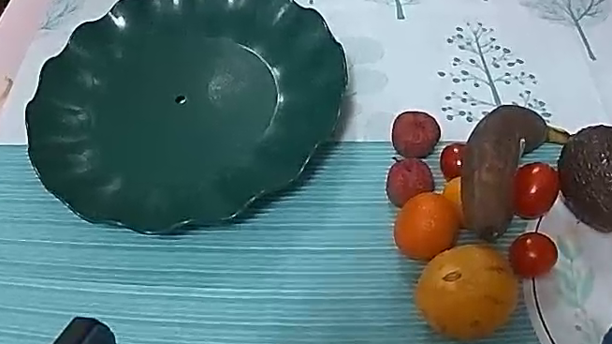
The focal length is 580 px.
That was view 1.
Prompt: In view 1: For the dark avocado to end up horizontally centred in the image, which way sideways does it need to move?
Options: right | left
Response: left

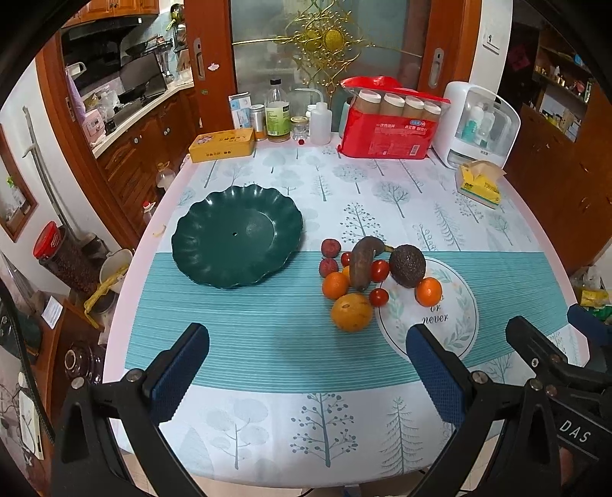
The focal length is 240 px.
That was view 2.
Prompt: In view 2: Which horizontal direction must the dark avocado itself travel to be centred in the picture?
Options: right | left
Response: left

